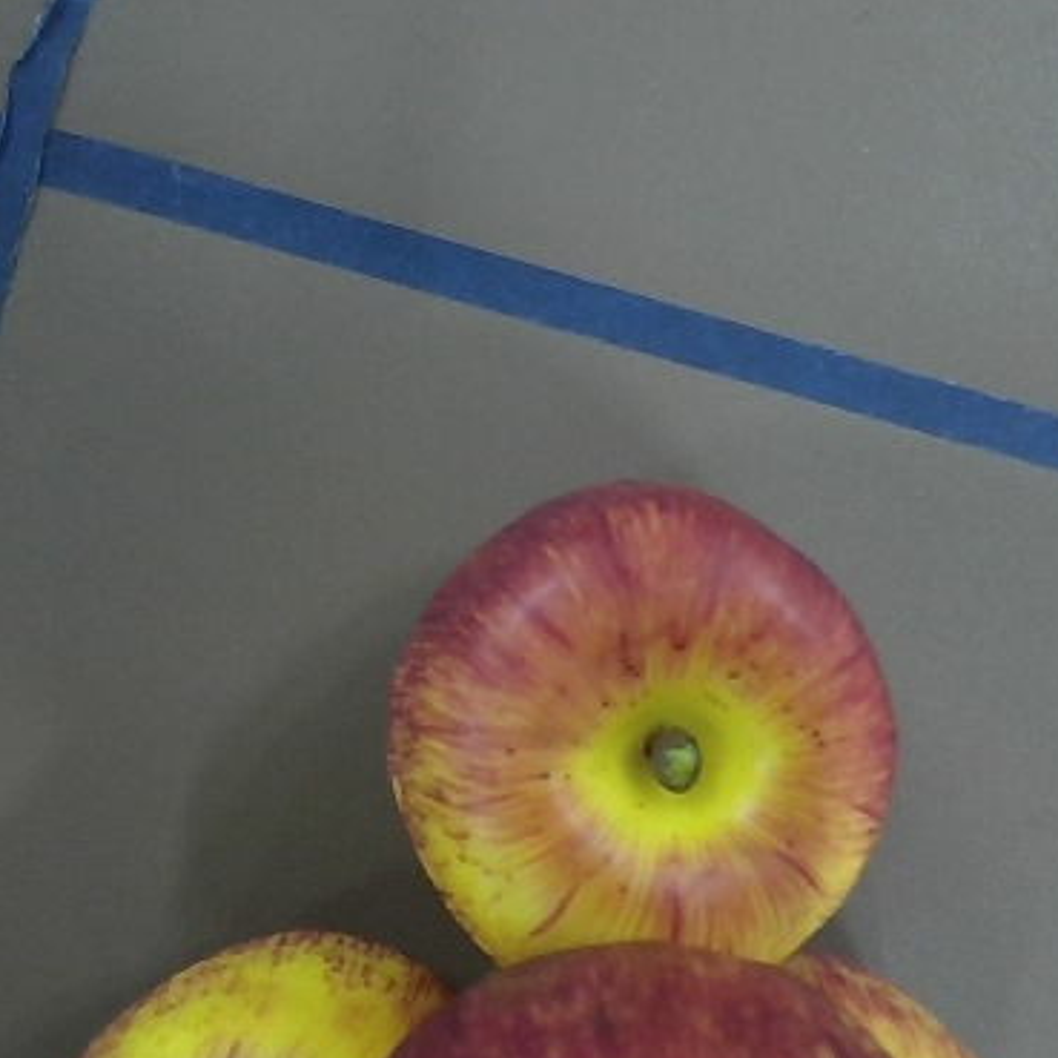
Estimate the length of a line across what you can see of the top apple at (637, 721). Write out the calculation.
Physical span: about 6.8 cm
Edge pixels: (393, 724), (892, 719)
Span in pixels = sqrt((892 - 393)^2 + (724 - 719)^2) = 499 px
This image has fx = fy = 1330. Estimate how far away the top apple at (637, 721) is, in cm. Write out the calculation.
Distance = focal length * physical span / span in pixels = 1330 * 6.8 / 499 = 18.1 cm
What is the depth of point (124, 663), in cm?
22.3
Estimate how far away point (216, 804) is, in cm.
22.4
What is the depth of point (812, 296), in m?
0.236
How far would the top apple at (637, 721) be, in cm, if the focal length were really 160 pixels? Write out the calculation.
Distance = focal length * physical span / span in pixels = 160 * 6.8 / 499 = 2.2 cm
